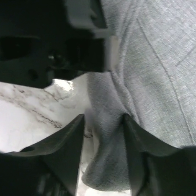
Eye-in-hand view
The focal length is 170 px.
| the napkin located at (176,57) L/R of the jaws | right |
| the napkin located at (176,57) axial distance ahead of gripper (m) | 0.04 |
